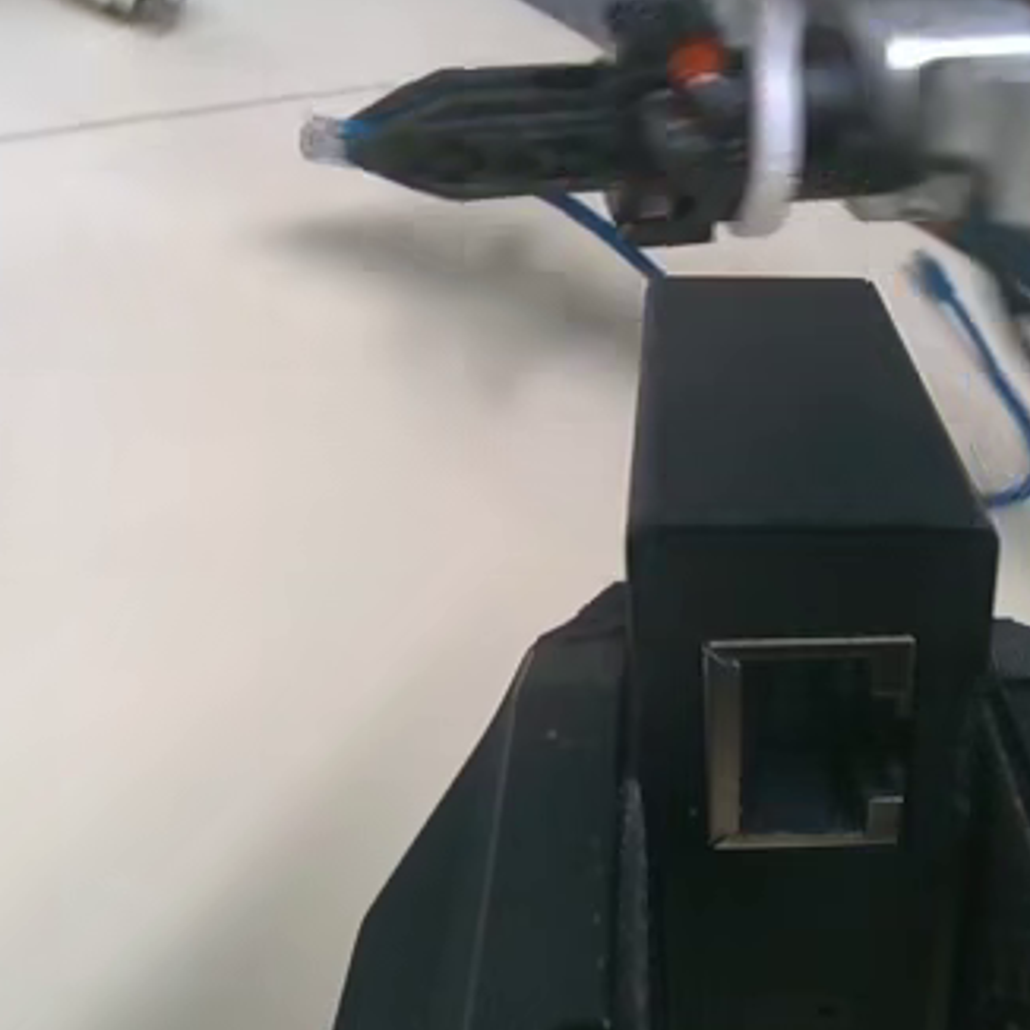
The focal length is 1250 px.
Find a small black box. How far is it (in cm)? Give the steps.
Position in the image: (810, 548)
Edges: (630, 755), (962, 755)
Apparent size = 962 - 630 = 332 px
Actual size ≈ 1.9 cm
Distance from the camera = focal length · actual size / apparent size = 1250 · 1.9 / 332 = 7.2 cm
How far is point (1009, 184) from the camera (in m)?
0.350
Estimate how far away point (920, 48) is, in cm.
33.9
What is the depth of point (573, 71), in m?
0.348
